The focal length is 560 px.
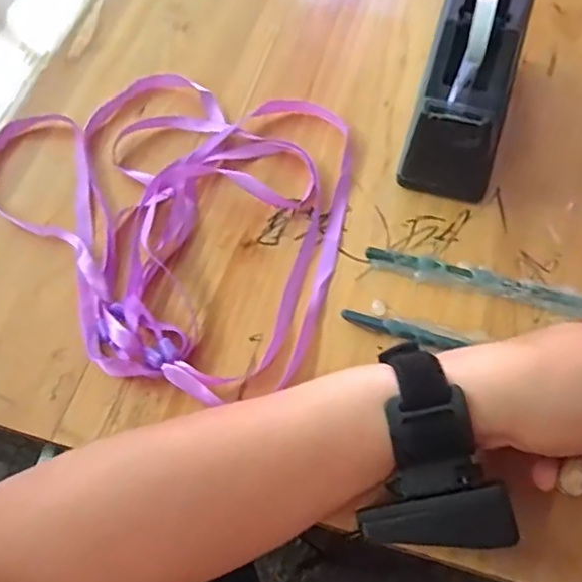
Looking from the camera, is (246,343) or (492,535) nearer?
(492,535)

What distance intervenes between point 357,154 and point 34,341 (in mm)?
246

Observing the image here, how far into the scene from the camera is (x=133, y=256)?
372 millimetres

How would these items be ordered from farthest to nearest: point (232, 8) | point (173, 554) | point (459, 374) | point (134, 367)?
point (232, 8)
point (134, 367)
point (173, 554)
point (459, 374)

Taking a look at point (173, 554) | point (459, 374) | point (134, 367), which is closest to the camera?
point (459, 374)

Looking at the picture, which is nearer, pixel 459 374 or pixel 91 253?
pixel 459 374

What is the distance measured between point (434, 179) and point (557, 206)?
0.086 metres

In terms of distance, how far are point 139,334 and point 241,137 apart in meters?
0.166

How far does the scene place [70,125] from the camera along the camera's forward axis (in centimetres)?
44.8

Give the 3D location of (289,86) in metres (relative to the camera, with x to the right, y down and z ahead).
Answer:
(0.000, -0.160, 0.445)

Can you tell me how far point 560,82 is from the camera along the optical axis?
16.68 inches

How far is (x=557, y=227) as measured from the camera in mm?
362

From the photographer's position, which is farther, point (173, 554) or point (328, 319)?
point (328, 319)

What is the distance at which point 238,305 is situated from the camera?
356 millimetres

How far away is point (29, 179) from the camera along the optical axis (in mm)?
430

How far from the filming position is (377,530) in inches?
10.10

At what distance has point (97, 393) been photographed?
0.337 meters

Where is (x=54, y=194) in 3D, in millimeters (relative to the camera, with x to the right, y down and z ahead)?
(-167, -68, 411)

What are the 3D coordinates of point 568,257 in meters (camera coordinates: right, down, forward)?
(0.179, -0.021, 0.350)

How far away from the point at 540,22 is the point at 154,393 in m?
0.418

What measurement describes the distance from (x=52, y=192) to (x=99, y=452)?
224mm

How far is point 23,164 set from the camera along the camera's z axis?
442mm

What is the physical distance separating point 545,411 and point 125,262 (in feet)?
0.875
